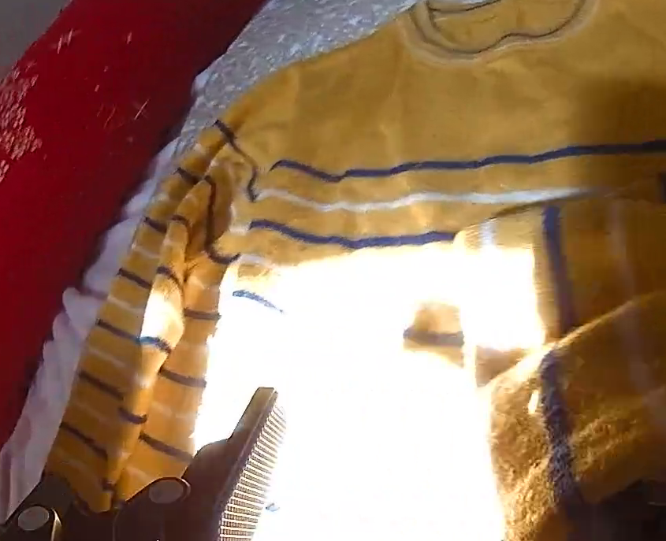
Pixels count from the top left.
Operator: Tell me the distance between the camera and the spot at pixel (584, 17).
Robot: about 20.5 centimetres
Operator: I'd like the distance from the camera to the spot at pixel (228, 101).
Robot: about 44.2 centimetres
Operator: Tell me the distance between the spot at pixel (202, 402) and the spot at pixel (567, 84).
Robot: about 23.6 centimetres
Operator: Is the camera more than 50 centimetres away from the spot at pixel (567, 84)?
Robot: no
Operator: Order the spot at pixel (403, 234) and the spot at pixel (326, 9) by distance to the camera: which is closest?
Robot: the spot at pixel (403, 234)
Operator: I'd like to know the distance between the spot at pixel (385, 338) and the spot at pixel (584, 17).
Robot: about 19.5 centimetres
